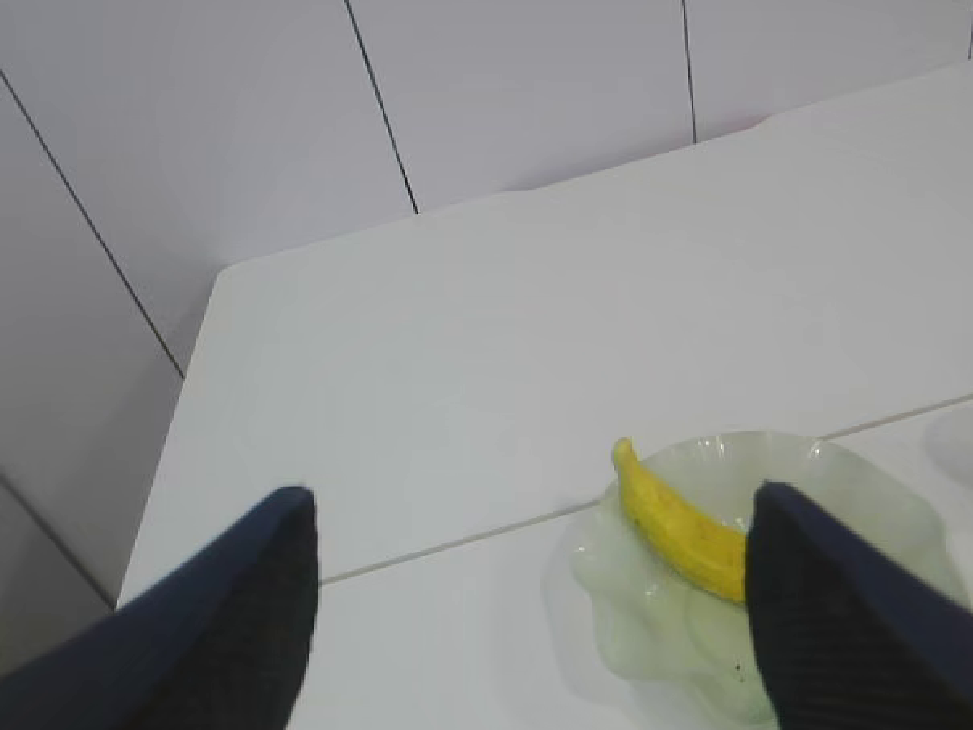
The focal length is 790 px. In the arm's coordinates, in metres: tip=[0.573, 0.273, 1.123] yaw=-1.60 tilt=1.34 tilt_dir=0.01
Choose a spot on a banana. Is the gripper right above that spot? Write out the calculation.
Banana: pixel (684, 528)
Where the gripper would land: below the picture
Error right in the picture ≈ 0.051 m
Error up in the picture ≈ 0.274 m
Picture right, in the arm's axes = (cos(yaw), sin(yaw)) = (cos(-1.60), sin(-1.60)) = (-0.029, -1.000)
Picture up, in the arm's axes = (-sin(yaw), cos(yaw)) = (1.000, -0.029)
Move = error right × picture right + error up × picture up = 0.051 × (-0.029, -1.000) + 0.274 × (1.000, -0.029) = (0.273, -0.059) m
Goal = tip + move = (0.573, 0.273) + (0.273, -0.059) = (0.846, 0.214) m
Distance to move = √(0.273² + (-0.059)²) = 0.279 m
Lined up (within 0.02 m)? 0.279 ≥ 0.02, so no
